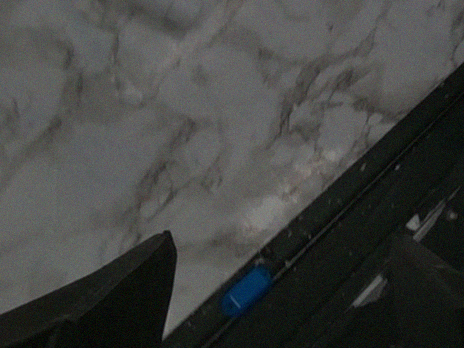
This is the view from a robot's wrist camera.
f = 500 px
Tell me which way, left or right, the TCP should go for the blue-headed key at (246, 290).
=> Left
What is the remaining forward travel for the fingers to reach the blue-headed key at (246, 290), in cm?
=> 11.3 cm
